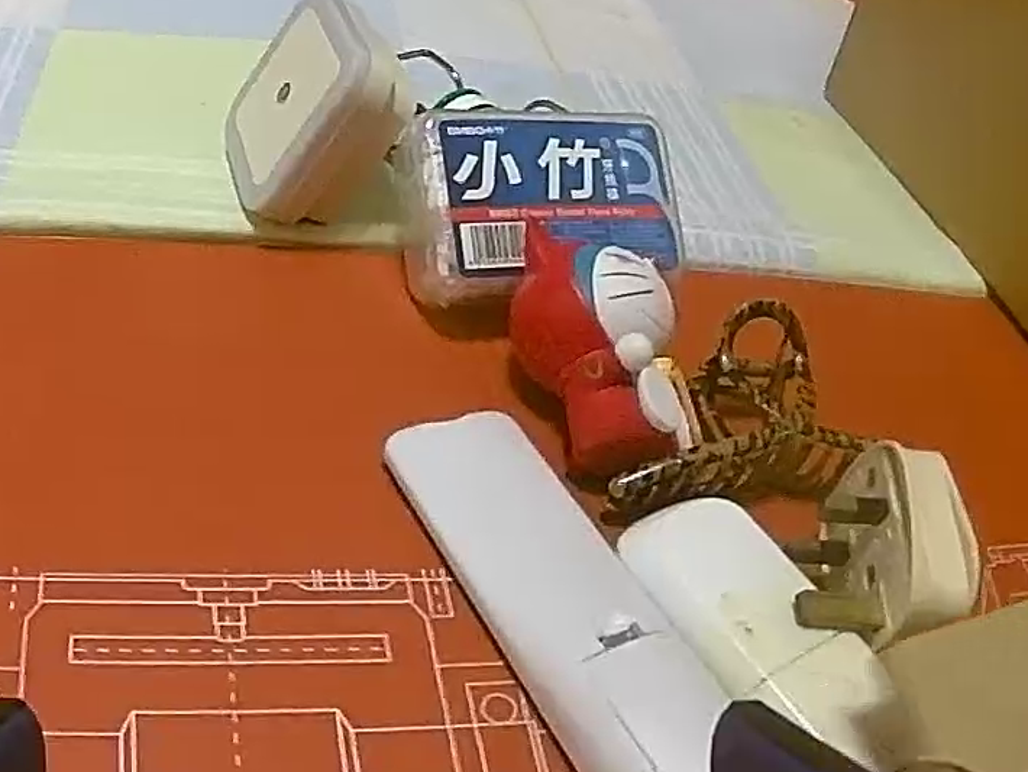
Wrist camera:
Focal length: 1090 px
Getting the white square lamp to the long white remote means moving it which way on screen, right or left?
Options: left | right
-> right
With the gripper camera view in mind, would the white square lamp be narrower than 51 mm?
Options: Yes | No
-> No
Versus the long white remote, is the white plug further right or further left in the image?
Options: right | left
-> right
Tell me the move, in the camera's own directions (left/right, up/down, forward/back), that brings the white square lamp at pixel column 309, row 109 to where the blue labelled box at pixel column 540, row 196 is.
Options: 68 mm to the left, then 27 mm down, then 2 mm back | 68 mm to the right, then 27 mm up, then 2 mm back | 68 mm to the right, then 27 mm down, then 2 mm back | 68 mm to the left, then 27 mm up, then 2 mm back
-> 68 mm to the right, then 27 mm down, then 2 mm back
